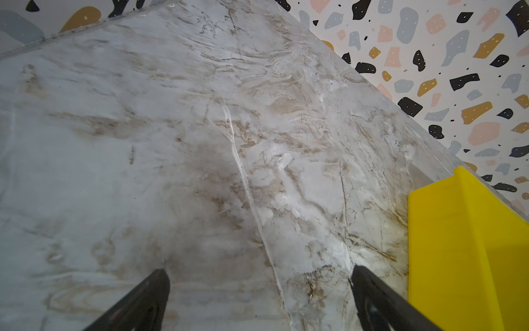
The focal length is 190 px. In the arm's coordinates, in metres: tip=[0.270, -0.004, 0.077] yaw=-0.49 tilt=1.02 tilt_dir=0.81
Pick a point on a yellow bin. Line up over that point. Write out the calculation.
Yellow bin: at (469, 236)
Where the gripper would land: (224, 282)
Error right in the picture ≈ 0.242 m
Error up in the picture ≈ 0.039 m
Picture right, in the arm's axes = (cos(yaw), sin(yaw)) = (cos(-0.49), sin(-0.49)) = (0.882, -0.471)
Picture up, in the arm's axes = (-sin(yaw), cos(yaw)) = (0.471, 0.882)
Move = error right × picture right + error up × picture up = 0.242 × (0.882, -0.471) + 0.039 × (0.471, 0.882) = (0.232, -0.080) m
New position = tip + move = (0.270, -0.004) + (0.232, -0.080) = (0.502, -0.084) m
Length of the move = √(0.232² + (-0.080)²) = 0.245 m
Lined up to begin with (within 0.02 m)? 0.245 ≥ 0.02, so no
